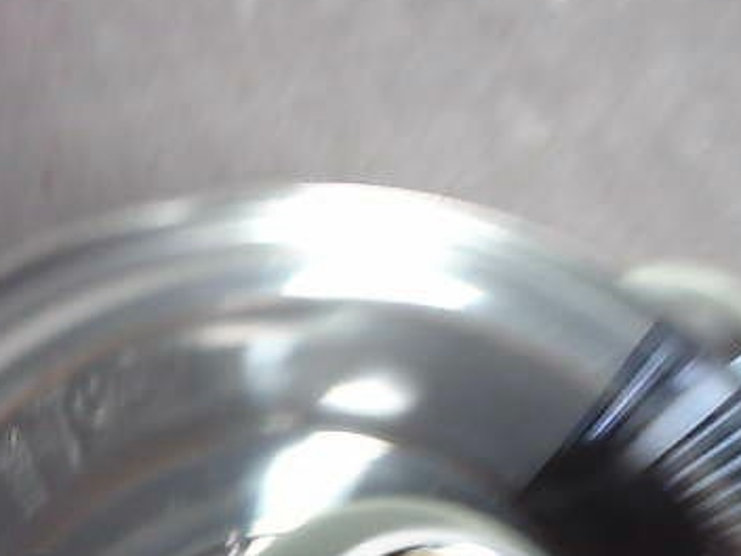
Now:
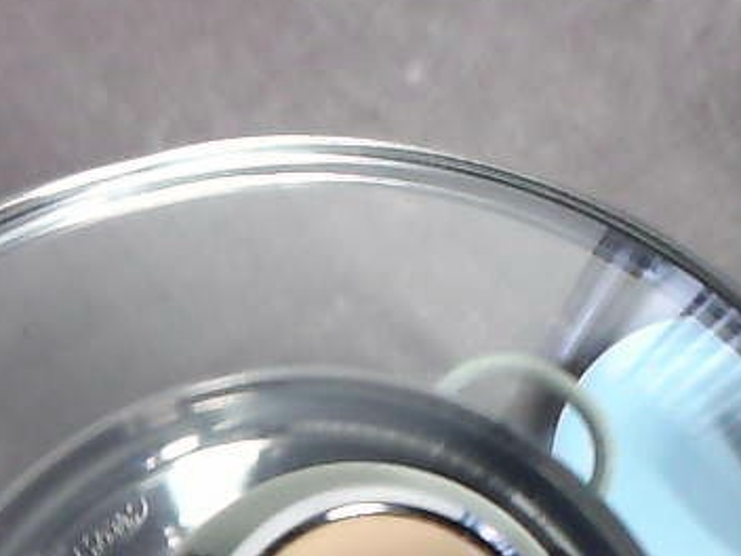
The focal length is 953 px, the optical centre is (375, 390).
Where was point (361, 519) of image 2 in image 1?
moved
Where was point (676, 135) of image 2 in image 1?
out of view
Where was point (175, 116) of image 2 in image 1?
out of view
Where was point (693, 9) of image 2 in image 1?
out of view
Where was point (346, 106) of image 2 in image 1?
[475, 12]
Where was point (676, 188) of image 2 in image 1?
out of view
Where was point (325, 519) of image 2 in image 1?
moved
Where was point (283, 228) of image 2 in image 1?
[379, 129]
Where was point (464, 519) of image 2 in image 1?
moved
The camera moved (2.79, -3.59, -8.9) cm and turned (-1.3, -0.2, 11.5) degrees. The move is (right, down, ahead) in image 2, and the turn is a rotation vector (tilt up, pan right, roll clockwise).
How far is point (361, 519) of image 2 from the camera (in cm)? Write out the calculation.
Match in image 1: it moved, so can't triangulate
Depth by eye ~ 11.2 cm
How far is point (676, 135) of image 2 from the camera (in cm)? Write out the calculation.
Match in image 1: out of view, so can't triangulate
Depth by eye ~ 55.5 cm
